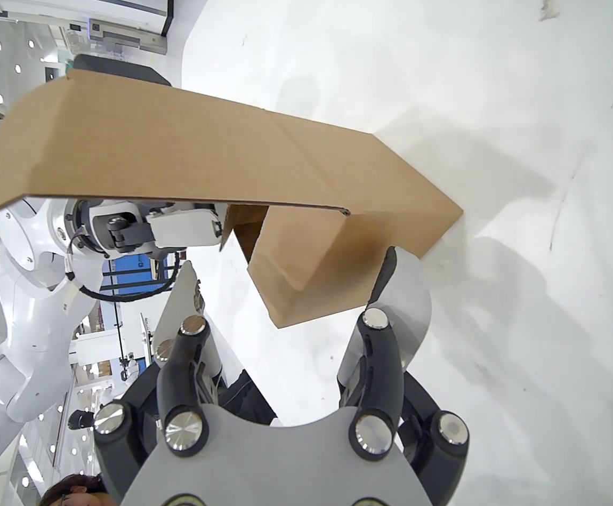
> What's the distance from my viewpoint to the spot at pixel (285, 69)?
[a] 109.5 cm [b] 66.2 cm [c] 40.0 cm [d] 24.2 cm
[d] 24.2 cm
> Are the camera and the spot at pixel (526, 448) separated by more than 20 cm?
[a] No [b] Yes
[a] No
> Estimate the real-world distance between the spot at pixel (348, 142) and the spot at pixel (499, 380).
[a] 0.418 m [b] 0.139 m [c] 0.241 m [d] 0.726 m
[b] 0.139 m
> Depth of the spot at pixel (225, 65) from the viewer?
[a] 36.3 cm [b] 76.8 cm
[a] 36.3 cm
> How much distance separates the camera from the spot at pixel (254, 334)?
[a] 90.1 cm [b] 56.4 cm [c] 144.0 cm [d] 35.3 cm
[d] 35.3 cm
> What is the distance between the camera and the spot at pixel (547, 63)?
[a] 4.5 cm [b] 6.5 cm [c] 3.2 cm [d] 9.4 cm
[d] 9.4 cm
